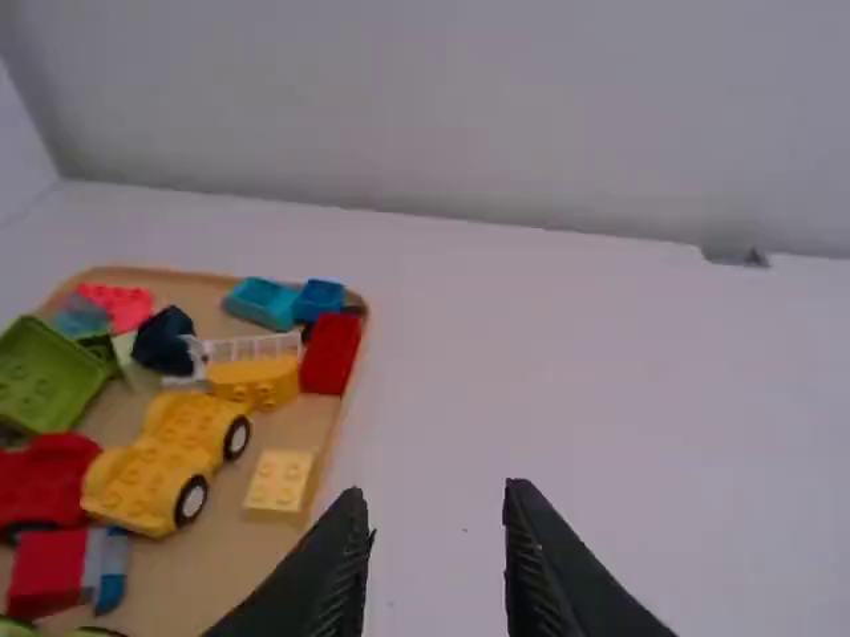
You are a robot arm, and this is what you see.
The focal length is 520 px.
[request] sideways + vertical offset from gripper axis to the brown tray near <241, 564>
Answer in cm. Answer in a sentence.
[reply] To line the gripper up with the brown tray near <241, 564> in its own frame, it should move 11.0 centimeters left and 17.6 centimeters down.
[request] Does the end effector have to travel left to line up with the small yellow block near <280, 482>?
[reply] yes
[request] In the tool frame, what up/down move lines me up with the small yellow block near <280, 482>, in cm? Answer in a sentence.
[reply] The up/down offset of the small yellow block near <280, 482> from the tool axis, in the gripper frame, is 14.8 centimeters down.
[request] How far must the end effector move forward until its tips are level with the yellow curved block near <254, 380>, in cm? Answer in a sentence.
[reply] Along where the gripper points, the separation between its tips and the yellow curved block near <254, 380> is 22.5 centimeters.
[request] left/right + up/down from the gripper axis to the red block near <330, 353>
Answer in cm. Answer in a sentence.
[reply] In the gripper frame, pointing the fingers straight at the red block near <330, 353> calls for a shift of 7.9 centimeters left and 11.6 centimeters down.
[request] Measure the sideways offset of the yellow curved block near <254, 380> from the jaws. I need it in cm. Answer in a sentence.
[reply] In the left-right direction, the yellow curved block near <254, 380> is displaced from the claw by 12.3 centimeters left.
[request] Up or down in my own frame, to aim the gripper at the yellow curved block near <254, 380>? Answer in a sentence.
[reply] In the gripper's frame, pointing straight at the yellow curved block near <254, 380> requires the gripper to move down.
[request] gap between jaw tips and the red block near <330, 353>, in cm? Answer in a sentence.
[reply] The gap between the jaw tips and the red block near <330, 353> is about 29.9 centimeters.
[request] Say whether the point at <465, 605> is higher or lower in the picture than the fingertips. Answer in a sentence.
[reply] The point at <465, 605> is lower in the picture.
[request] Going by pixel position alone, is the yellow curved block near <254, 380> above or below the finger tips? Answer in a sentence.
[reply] The yellow curved block near <254, 380> appears above the finger tips in the frame.
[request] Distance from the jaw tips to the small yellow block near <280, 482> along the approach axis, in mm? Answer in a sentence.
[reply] The forward offset of the small yellow block near <280, 482> from the gripper's fingertips along the tool axis is 165 millimeters.
